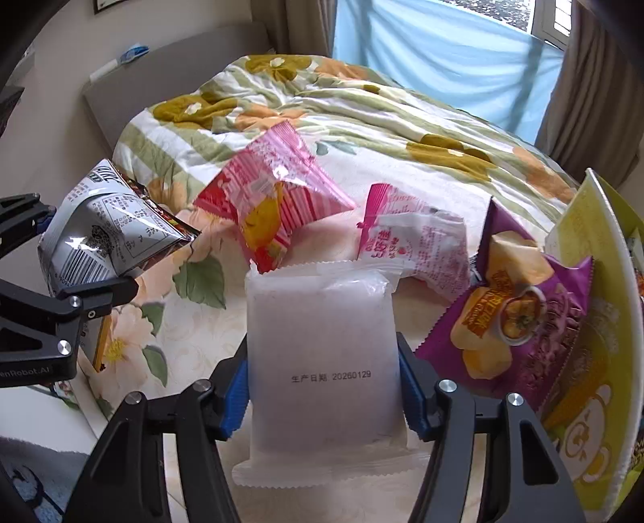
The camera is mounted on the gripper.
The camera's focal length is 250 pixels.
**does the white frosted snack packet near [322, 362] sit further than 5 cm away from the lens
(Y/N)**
Y

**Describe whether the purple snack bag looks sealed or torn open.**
The purple snack bag looks sealed and puffed up.

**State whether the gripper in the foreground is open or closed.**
Partly open, around a packet

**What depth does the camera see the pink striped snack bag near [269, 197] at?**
17.1 cm

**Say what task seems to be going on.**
Snack packets on a bed are being picked up, possibly to be put into the yellow-green bag.

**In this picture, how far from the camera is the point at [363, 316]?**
9.8 cm

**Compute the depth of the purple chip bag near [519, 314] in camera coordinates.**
10.1 cm

